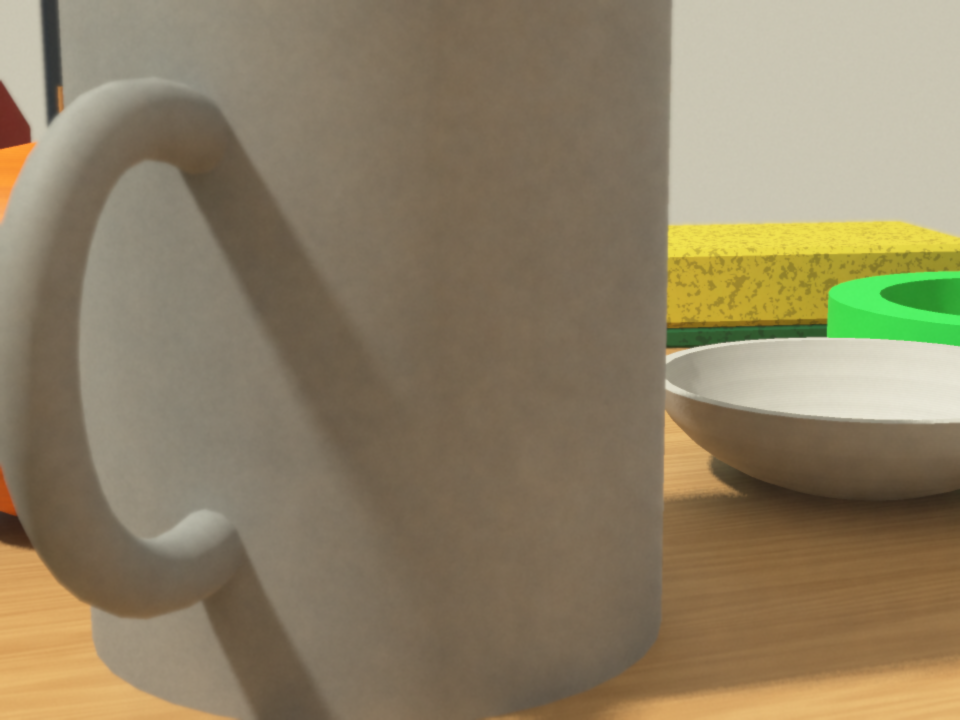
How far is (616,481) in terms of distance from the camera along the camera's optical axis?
0.226 meters

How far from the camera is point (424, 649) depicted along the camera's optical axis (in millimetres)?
213

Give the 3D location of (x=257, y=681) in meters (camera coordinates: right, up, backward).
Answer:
(-0.030, -0.043, -0.215)

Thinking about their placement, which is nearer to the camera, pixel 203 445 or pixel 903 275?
pixel 203 445

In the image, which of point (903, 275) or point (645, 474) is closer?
point (645, 474)

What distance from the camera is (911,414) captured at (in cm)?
36.2

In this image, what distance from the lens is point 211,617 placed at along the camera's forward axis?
0.216 meters

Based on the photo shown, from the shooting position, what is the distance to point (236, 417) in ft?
0.685

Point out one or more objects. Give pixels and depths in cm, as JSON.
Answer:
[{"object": "bowl", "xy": [828, 391], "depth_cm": 37.1}]

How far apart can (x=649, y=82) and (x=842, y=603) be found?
94 millimetres

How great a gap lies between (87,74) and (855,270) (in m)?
0.315

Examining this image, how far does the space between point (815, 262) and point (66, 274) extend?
338mm

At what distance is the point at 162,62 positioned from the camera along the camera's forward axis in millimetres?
204

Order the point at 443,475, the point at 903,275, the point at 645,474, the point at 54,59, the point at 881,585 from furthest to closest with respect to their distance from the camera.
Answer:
the point at 54,59
the point at 903,275
the point at 881,585
the point at 645,474
the point at 443,475

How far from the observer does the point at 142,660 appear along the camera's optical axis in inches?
8.89

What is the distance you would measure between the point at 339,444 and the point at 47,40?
311.2cm

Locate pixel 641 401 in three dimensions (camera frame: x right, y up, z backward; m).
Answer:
(0.023, -0.006, -0.230)

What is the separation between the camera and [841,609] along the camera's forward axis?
10.18 inches
